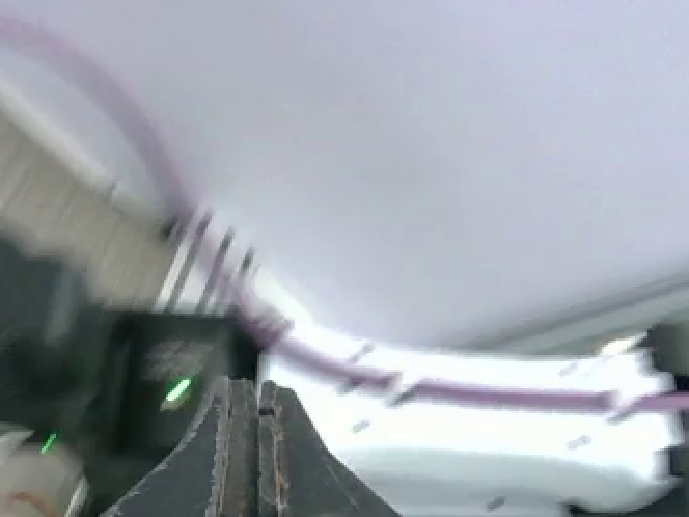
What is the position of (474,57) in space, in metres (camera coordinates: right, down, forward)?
(0.090, -0.141, 0.590)

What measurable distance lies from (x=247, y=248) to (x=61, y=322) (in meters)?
0.50

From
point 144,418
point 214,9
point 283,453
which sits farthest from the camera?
point 214,9

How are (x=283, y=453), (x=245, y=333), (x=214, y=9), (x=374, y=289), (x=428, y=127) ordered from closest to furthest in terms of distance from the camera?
(x=283, y=453) → (x=245, y=333) → (x=214, y=9) → (x=428, y=127) → (x=374, y=289)

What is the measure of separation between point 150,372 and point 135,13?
0.36m

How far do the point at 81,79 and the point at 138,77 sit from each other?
0.05m

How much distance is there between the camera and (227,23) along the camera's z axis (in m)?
0.60

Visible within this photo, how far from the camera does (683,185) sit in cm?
64.5

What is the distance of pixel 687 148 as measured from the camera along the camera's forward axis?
618 millimetres

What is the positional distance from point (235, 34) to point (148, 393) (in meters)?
0.35

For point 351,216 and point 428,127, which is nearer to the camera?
point 428,127

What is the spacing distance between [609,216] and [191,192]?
35.8 cm

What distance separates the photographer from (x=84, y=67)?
0.65 metres

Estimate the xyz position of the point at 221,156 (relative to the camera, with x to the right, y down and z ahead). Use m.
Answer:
(-0.107, -0.087, 0.700)

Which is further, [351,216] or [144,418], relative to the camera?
[351,216]

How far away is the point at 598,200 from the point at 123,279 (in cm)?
39.1

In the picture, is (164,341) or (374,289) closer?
(164,341)

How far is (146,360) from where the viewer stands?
0.34m

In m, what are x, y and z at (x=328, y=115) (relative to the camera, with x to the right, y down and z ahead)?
(-0.013, -0.112, 0.650)

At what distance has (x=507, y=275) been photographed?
753 millimetres

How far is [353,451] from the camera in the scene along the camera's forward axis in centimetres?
34.1

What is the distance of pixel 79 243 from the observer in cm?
64.8

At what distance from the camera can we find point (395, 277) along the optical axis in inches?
30.71
